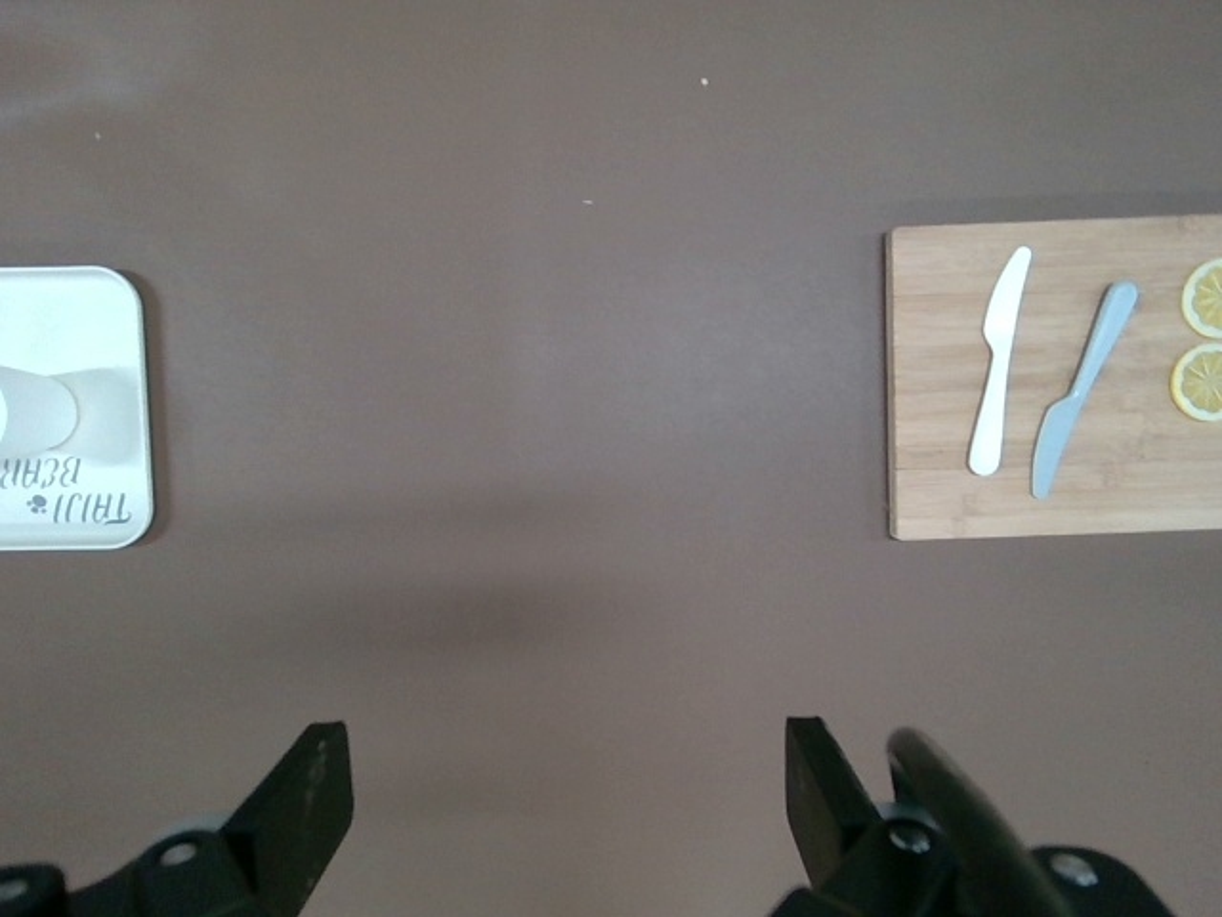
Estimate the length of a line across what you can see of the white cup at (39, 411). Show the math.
Physical size ≈ 5.7 cm
Edge pixels: (39, 375), (39, 451)
Size in pixels = 451 - 375 = 76 px
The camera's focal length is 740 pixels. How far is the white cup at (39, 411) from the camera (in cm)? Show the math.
Depth = focal length × physical size / size in pixels = 740 × 5.7 / 76 = 55.5 cm
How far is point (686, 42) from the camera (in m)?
0.558
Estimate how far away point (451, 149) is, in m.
0.566
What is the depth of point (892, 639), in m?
0.585
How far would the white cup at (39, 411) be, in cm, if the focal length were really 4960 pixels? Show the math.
Depth = focal length × physical size / size in pixels = 4960 × 5.7 / 76 = 372.0 cm
